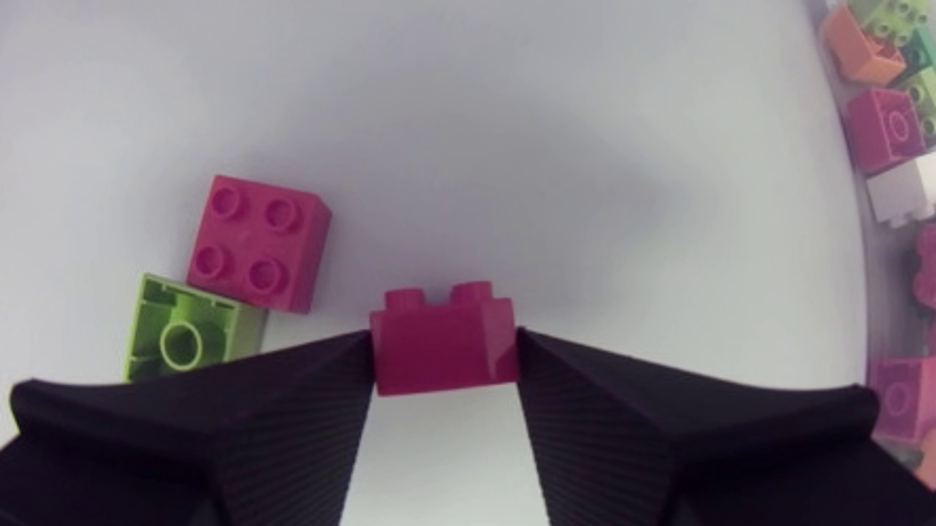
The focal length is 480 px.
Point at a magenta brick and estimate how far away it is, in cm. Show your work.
Location: (444, 339)
Endpoints: (440, 303), (449, 390)
Apparent size = √((449 − 440)² + (390 − 303)²) = 87 px
Physical size ≈ 2.4 cm
Distance = focal length × physical size ÷ apparent size = 480 × 2.4 ÷ 87 = 13.2 cm
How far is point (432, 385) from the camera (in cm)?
12.5
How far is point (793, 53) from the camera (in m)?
0.164
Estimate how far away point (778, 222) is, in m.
0.145
